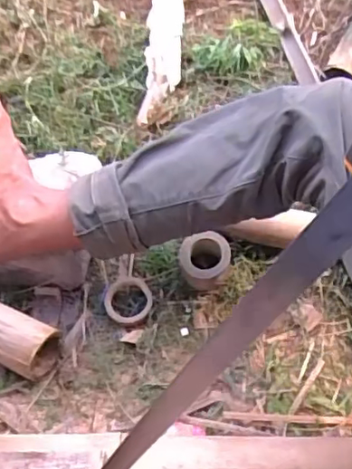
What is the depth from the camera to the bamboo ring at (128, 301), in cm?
76.3
